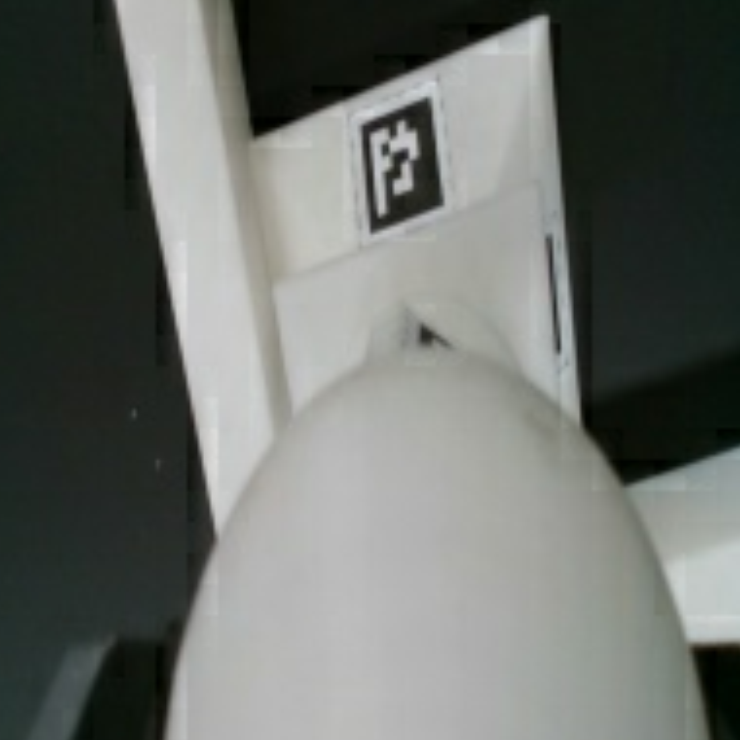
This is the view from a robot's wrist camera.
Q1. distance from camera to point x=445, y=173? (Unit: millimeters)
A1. about 166 mm

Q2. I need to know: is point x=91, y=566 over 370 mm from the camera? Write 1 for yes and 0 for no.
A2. 0

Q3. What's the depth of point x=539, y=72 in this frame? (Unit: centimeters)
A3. about 16.8 cm

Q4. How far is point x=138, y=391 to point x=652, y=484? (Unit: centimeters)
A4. about 16.6 cm

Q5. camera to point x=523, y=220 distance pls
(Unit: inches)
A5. about 4.8 in

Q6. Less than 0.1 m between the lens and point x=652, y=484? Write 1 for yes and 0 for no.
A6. 0

